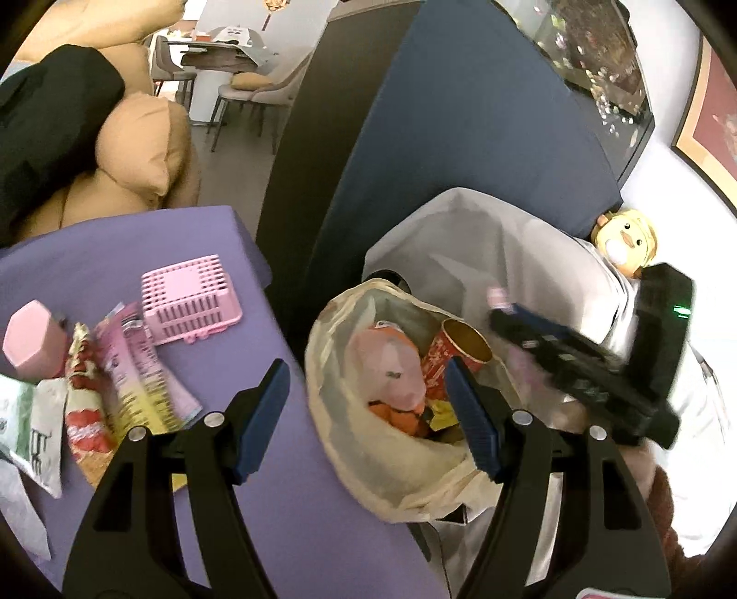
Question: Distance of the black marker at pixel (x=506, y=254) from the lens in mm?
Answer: Not in view.

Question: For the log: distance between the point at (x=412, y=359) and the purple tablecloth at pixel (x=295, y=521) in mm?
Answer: 171

